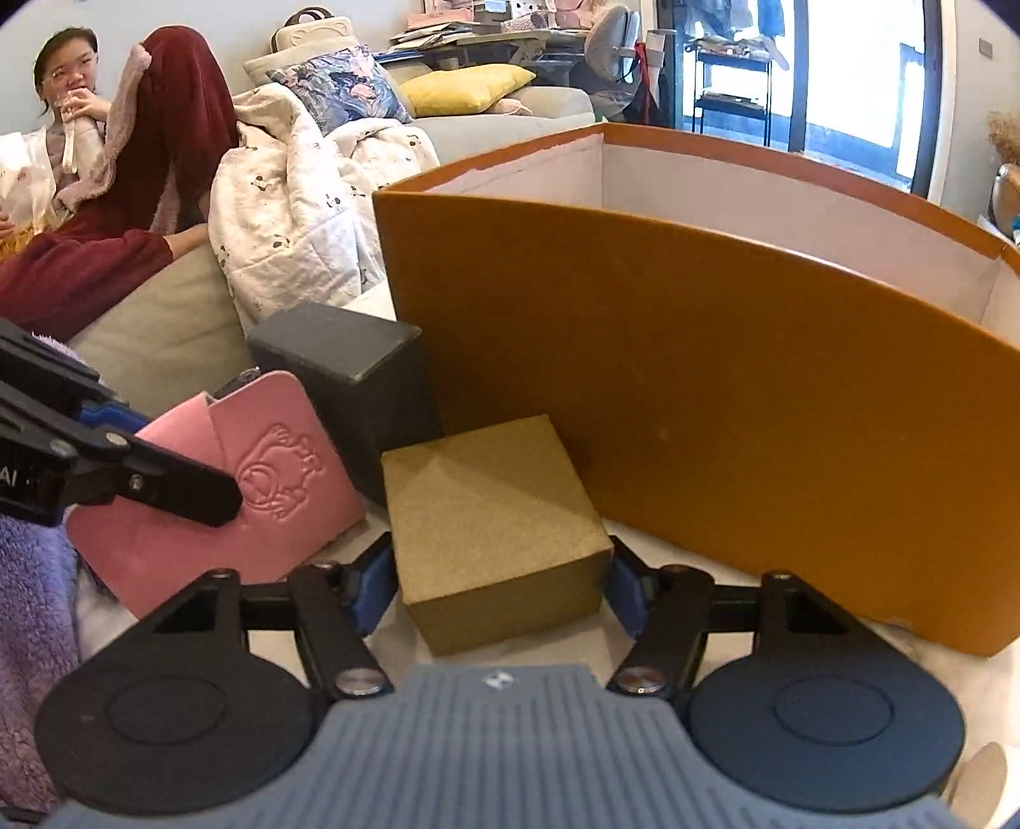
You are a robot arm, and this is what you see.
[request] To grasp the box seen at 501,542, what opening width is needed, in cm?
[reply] 5.2 centimeters or so.
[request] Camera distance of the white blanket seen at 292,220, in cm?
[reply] Roughly 60.0 centimeters.
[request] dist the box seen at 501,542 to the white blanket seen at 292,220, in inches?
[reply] approx 26.2 inches
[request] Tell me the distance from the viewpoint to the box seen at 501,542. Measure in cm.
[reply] 11.5 centimeters or so.
